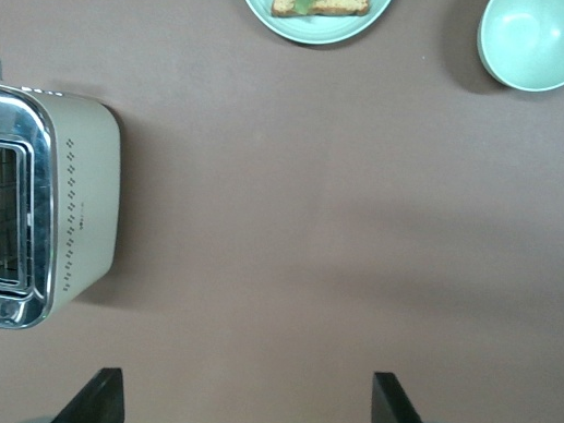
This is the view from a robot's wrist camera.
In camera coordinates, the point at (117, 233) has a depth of 599mm.
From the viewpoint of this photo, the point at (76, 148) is 444mm away.
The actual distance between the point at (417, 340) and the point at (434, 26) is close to 425mm.
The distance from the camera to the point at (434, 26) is 535mm.
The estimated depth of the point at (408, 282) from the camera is 596mm.
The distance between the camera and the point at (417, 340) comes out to 612mm.
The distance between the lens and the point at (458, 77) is 545mm.
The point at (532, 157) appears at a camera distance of 559mm.
